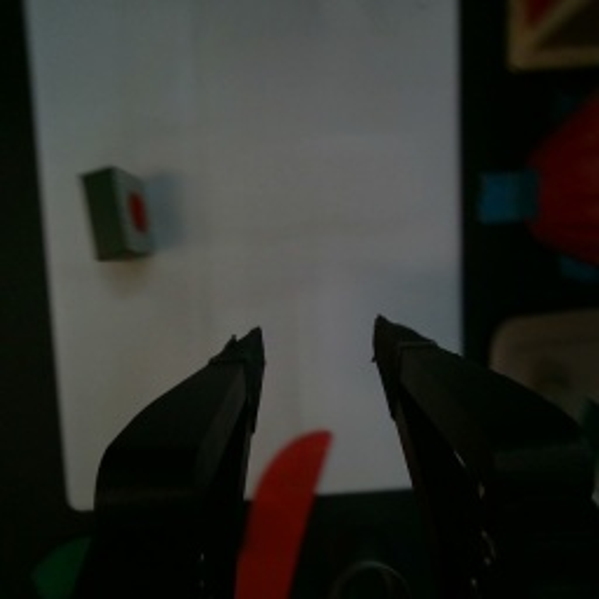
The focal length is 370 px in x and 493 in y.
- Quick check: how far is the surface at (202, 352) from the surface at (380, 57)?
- That's roughly 18.4 centimeters.
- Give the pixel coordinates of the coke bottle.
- I don't see the coke bottle anywhere in the frame.
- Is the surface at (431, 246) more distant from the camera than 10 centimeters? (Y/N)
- Y
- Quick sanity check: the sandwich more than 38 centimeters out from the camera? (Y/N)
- I don't see a sandwich.
